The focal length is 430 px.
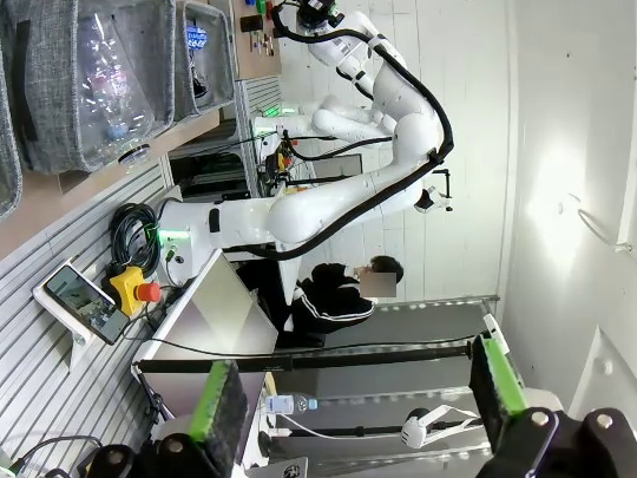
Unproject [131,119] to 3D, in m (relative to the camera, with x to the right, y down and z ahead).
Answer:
(-0.279, -0.178, 0.577)

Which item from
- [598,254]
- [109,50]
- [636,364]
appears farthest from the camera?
[598,254]

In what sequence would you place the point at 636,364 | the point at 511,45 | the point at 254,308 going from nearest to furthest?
the point at 254,308 → the point at 636,364 → the point at 511,45

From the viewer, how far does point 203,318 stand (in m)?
1.09

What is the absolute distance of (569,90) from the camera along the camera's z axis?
236.7 cm

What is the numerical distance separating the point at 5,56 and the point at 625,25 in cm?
242.7

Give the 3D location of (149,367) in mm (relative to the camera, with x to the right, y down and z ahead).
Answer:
(-305, 228, 699)

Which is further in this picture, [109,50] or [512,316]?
[512,316]

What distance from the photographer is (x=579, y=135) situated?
2309mm

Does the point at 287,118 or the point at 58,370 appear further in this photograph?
the point at 287,118

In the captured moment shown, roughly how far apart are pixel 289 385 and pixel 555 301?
2.42 m

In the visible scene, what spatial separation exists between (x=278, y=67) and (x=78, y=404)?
251.2 cm

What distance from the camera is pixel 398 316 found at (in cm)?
442.6

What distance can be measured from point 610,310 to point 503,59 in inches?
89.60

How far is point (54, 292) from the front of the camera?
58.4cm

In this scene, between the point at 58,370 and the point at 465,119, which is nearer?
the point at 58,370

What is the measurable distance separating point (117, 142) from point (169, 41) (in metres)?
0.19

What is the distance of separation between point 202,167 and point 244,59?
822 millimetres

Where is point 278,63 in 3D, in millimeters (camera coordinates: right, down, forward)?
(-273, -1185, 2704)

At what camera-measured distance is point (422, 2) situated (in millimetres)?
3080

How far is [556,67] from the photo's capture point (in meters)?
2.48

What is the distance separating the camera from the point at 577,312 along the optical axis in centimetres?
253.1

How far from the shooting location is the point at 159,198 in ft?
3.35
